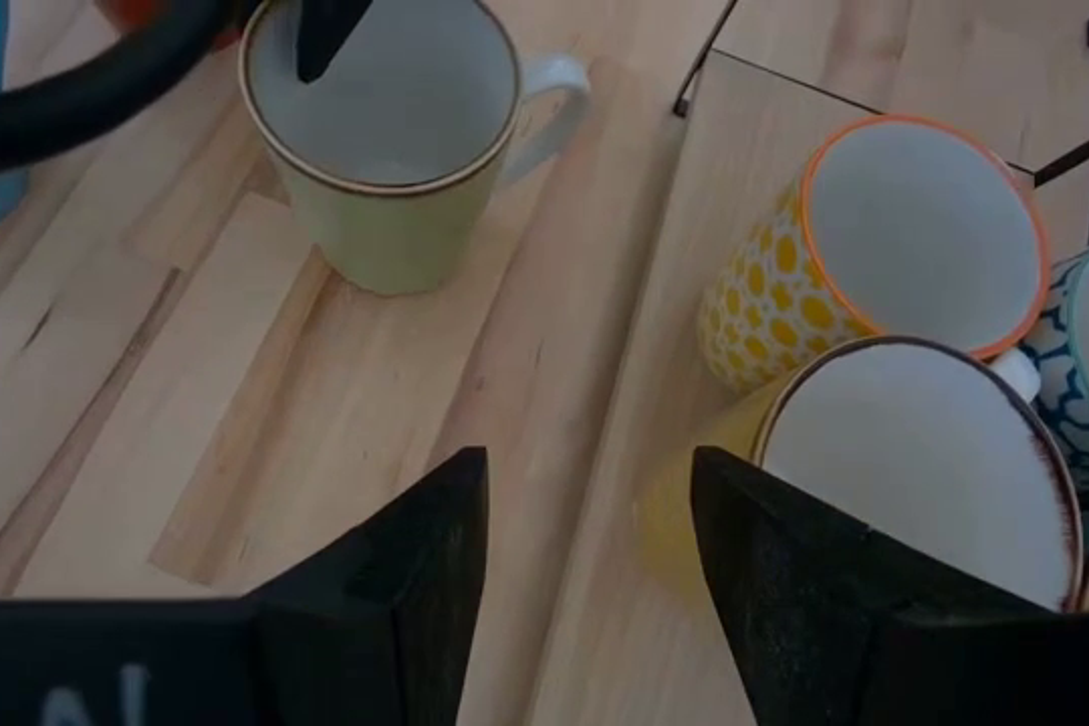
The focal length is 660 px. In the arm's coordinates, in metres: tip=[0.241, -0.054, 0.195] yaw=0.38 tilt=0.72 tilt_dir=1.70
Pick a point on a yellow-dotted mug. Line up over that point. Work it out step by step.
Yellow-dotted mug: at (894, 249)
Going straight down, the gripper lands at: (468, 557)
Gap right in the picture ≈ 0.119 m
Gap up in the picture ≈ 0.088 m
Picture right, in the arm's axes = (cos(yaw), sin(yaw)) = (cos(0.38), sin(0.38)) = (0.929, 0.371)
Picture up, in the arm's axes = (-sin(yaw), cos(yaw)) = (-0.371, 0.929)
Move = gap right × picture right + gap up × picture up = 0.119 × (0.929, 0.371) + 0.088 × (-0.371, 0.929) = (0.078, 0.126) m
Goal = tip + move = (0.241, -0.054) + (0.078, 0.126) = (0.319, 0.072) m
Distance to move = √(0.078² + 0.126²) = 0.148 m
Lined up before the move (within 0.02 m)? 0.148 ≥ 0.02, so no
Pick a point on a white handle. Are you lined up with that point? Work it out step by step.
White handle: at (1011, 366)
Going straight down, the gripper lands at: (468, 557)
Gap right in the picture ≈ 0.146 m
Gap up in the picture ≈ 0.047 m
Picture right, in the arm's axes = (cos(yaw), sin(yaw)) = (cos(0.38), sin(0.38)) = (0.929, 0.371)
Picture up, in the arm's axes = (-sin(yaw), cos(yaw)) = (-0.371, 0.929)
Move = gap right × picture right + gap up × picture up = 0.146 × (0.929, 0.371) + 0.047 × (-0.371, 0.929) = (0.118, 0.098) m
Goal = tip + move = (0.241, -0.054) + (0.118, 0.098) = (0.359, 0.044) m
Distance to move = √(0.118² + 0.098²) = 0.153 m
Lined up (within 0.02 m)? 0.153 ≥ 0.02, so no
